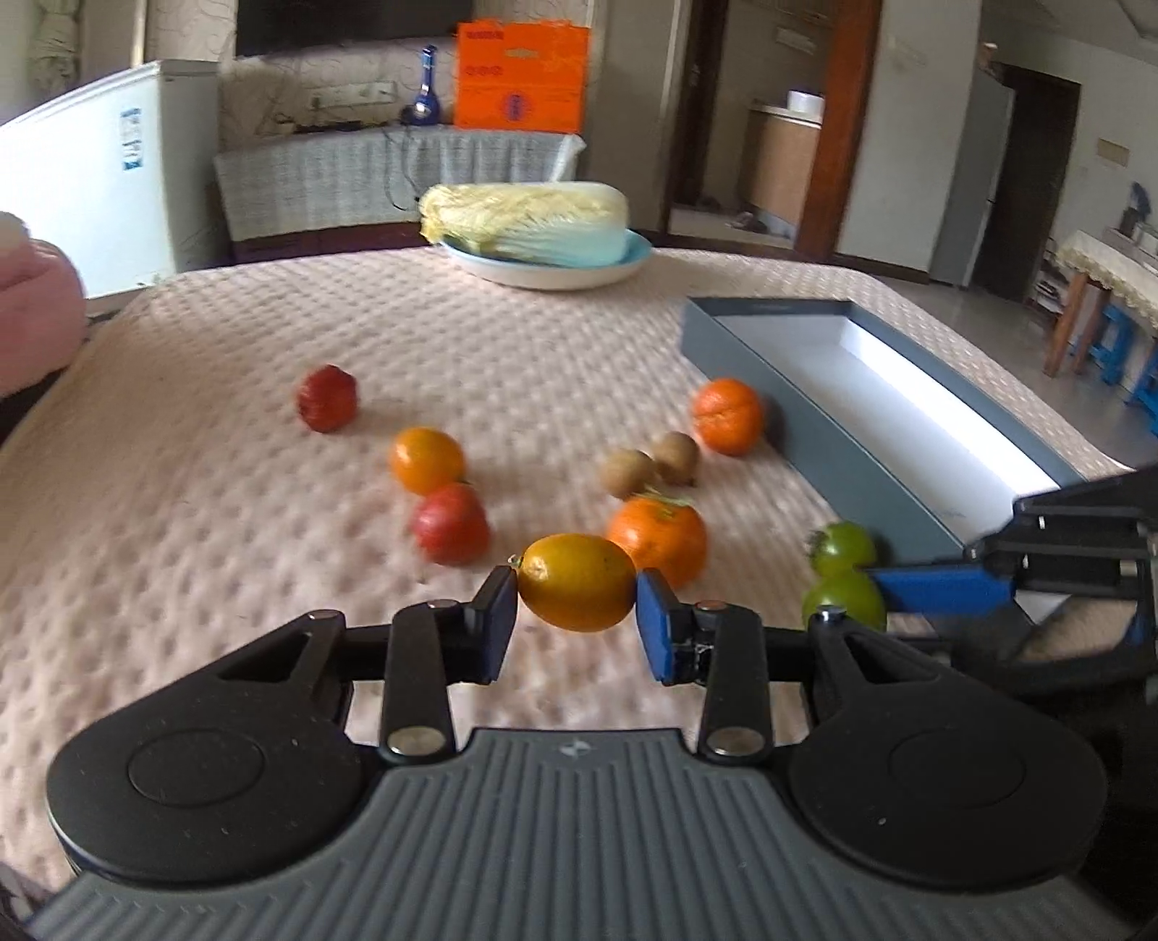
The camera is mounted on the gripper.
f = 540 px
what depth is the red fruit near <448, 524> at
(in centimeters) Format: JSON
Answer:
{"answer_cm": 20.0}
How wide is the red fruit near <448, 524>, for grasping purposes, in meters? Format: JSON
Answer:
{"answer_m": 0.029}
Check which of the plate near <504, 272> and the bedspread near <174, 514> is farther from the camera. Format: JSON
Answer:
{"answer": "plate"}
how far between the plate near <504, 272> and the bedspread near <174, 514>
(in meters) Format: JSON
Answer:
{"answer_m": 0.317}
